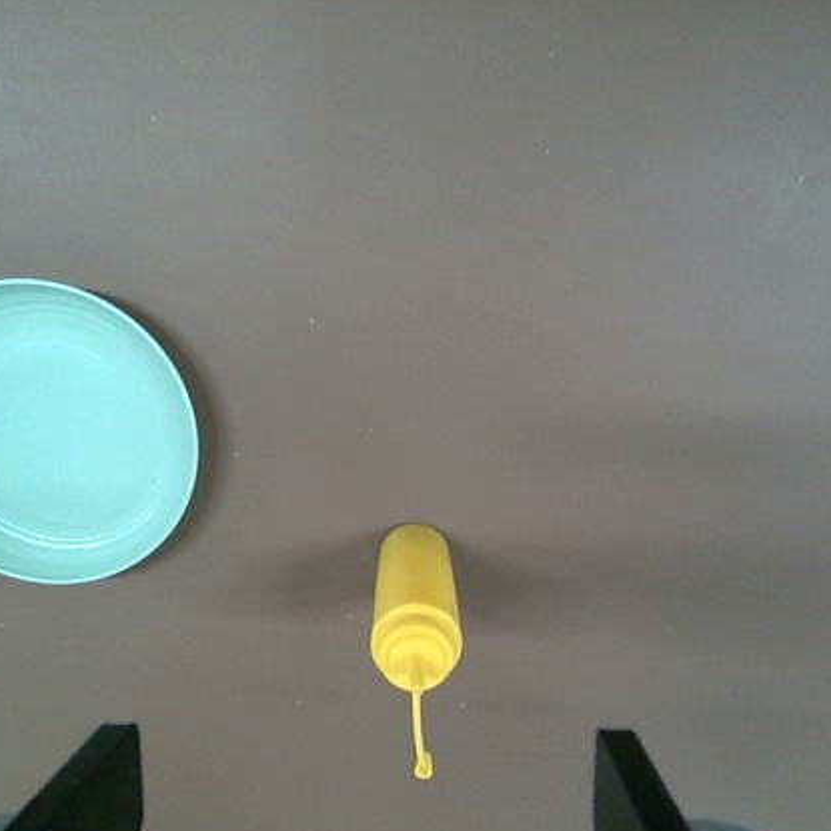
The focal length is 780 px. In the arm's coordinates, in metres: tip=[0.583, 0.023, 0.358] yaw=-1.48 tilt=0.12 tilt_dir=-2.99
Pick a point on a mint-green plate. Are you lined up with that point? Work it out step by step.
Mint-green plate: at (41, 431)
Spot straight below the gripper: (398, 425)
Offset right in the picture ≈ -0.235 m
Offset up in the picture ≈ 0.001 m
Picture right, in the arm's axes = (cos(yaw), sin(yaw)) = (cos(-1.48), sin(-1.48)) = (0.091, -0.996)
Picture up, in the arm's axes = (-sin(yaw), cos(yaw)) = (0.996, 0.091)
Move = offset right · picture right + offset up · picture up = -0.235 · (0.091, -0.996) + 0.001 · (0.996, 0.091) = (-0.020, 0.234) m
New position = tip + move = (0.583, 0.023) + (-0.020, 0.234) = (0.563, 0.257) m
Length of the move = √((-0.020)² + 0.234²) = 0.235 m
Lined up (within 0.02 m)? 0.235 ≥ 0.02, so no
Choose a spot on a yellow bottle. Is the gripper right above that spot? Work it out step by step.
Yellow bottle: at (417, 641)
Spot straight below the gripper: (398, 425)
Offset right in the picture ≈ 0.010 m
Offset up in the picture ≈ -0.081 m
Picture right, in the arm's axes = (cos(yaw), sin(yaw)) = (cos(-1.48), sin(-1.48)) = (0.091, -0.996)
Picture up, in the arm's axes = (-sin(yaw), cos(yaw)) = (0.996, 0.091)
Move = offset right · picture right + offset up · picture up = 0.010 · (0.091, -0.996) + (-0.081) · (0.996, 0.091) = (-0.080, -0.017) m
New position = tip + move = (0.583, 0.023) + (-0.080, -0.017) = (0.503, 0.006) m
Length of the move = √((-0.080)² + (-0.017)²) = 0.082 m
Lined up (within 0.02 m)? 0.082 ≥ 0.02, so no
